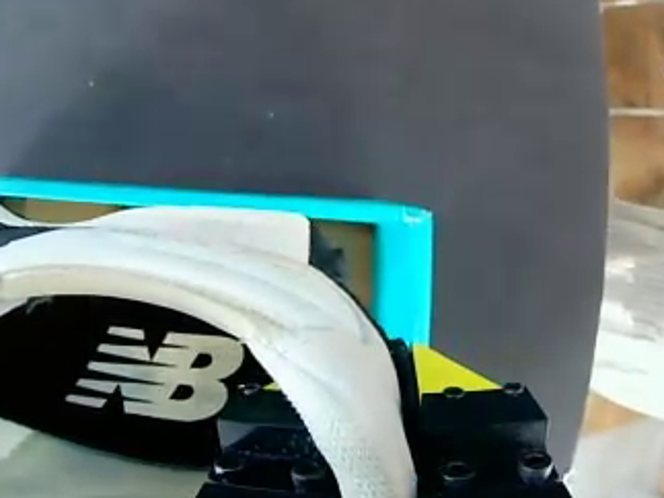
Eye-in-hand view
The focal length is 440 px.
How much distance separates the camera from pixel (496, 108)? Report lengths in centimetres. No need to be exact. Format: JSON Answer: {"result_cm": 35}
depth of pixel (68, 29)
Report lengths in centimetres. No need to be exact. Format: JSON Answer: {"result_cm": 32}
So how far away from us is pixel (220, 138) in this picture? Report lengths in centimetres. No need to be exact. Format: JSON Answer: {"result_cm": 34}
